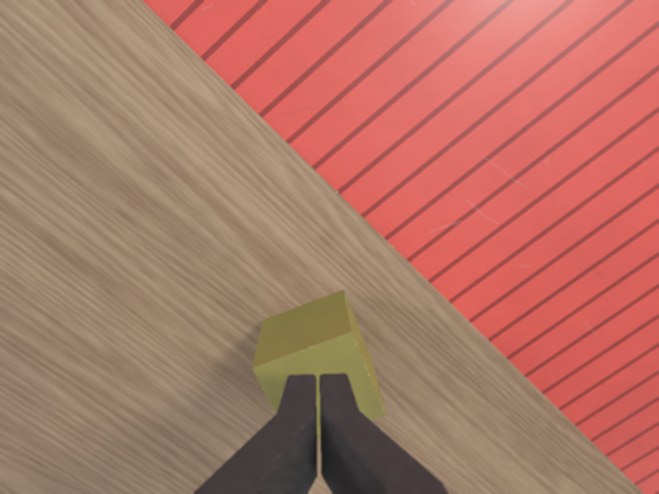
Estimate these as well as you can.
Which of the cube @ (317, 351) or the point at (205, 342) is the shorter distance from the camera?
A: the point at (205, 342)
B: the cube @ (317, 351)
Answer: B
Need depth of the point at (562, 396) from the camera.
A: 9.9 cm
B: 20.1 cm
Answer: B
Is it the point at (483, 14) or the point at (514, 437) that's closer to the camera?
A: the point at (514, 437)
B: the point at (483, 14)
Answer: B
If you stretched a string from the cube @ (317, 351) straight to the point at (483, 14), how long would it be?
A: 6.5 cm
B: 13.2 cm
Answer: B
Is the point at (509, 103) at less than 20 cm from the camera?
A: No
B: Yes
Answer: B
Guess how far the point at (325, 141) is from the lens.
A: 16.1 cm
B: 8.4 cm
C: 30.7 cm
D: 58.8 cm
Answer: A
What's the camera depth reading for the point at (498, 47)?
A: 15.3 cm
B: 8.3 cm
C: 4.5 cm
Answer: A
